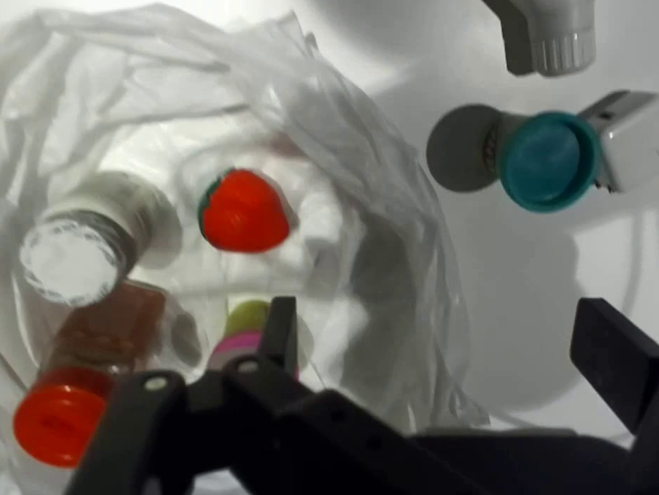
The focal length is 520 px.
<question>Reading the picture downward from its upper edge, which comes last, the red lid or the strawberry @ 244,225?</question>
<answer>the red lid</answer>
<question>From the camera's view, which side of the red lid should you push, right or left, to slide it away from the strawberry @ 244,225?</question>
<answer>right</answer>
<question>To slide the red lid toward the centre of the photo, which side of it should I push, left or right?</question>
<answer>left</answer>
<question>Which way should I push the white bottle @ 87,239 to get it closer to the strawberry @ 244,225: left or right, from the camera's view?</question>
<answer>right</answer>
<question>Cropping away the upper part of the picture bit by bit, which of the red lid or the strawberry @ 244,225 is the last to remain?</question>
<answer>the red lid</answer>
